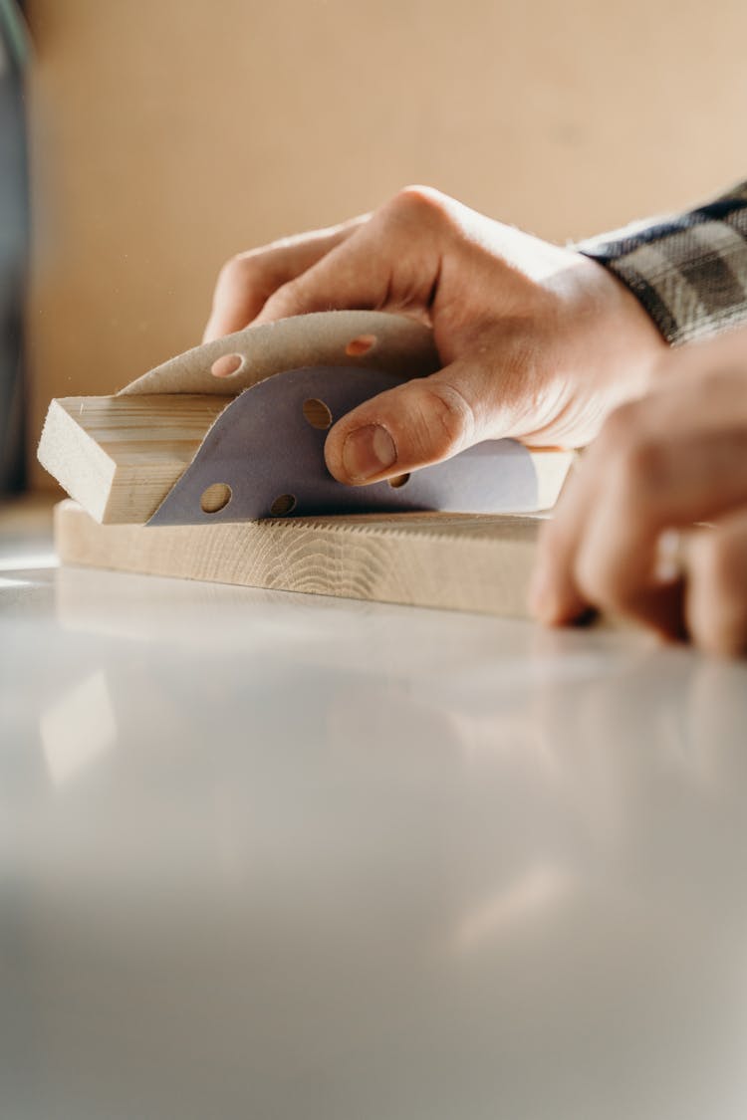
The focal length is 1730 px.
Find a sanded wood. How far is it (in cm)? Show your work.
Location: (159, 451)
Endpoints: (43, 447), (567, 465)
Apparent size = √((567 - 43)² + (465 - 447)²) = 524 px
Physical size ≈ 18.1 cm
Depth = focal length · physical size / apparent size = 1730 · 18.1 / 524 = 59.8 cm
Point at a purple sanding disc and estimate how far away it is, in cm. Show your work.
Location: (299, 474)
Endpoints: (198, 454), (534, 474)
Apparent size = √((534 - 198)² + (474 - 454)²) = 337 px
Physical size ≈ 12.1 cm
Depth = focal length · physical size / apparent size = 1730 · 12.1 / 337 = 62.1 cm
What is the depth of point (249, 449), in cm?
60.5
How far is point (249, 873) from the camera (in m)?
0.35
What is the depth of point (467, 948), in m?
0.33
